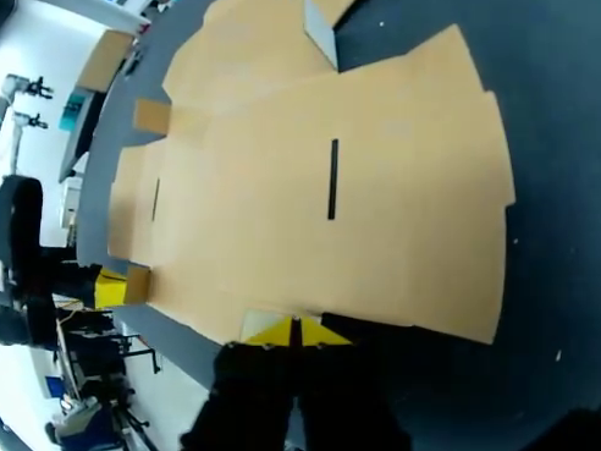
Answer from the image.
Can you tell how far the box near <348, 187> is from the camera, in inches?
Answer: about 5.0 inches
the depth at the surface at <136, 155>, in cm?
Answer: about 25.5 centimeters
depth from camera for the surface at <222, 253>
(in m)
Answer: about 0.167 meters
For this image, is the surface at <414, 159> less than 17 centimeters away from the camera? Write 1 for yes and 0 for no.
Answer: 1
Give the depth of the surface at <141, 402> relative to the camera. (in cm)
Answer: about 176.0 centimeters
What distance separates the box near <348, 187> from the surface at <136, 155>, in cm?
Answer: about 26.4 centimeters
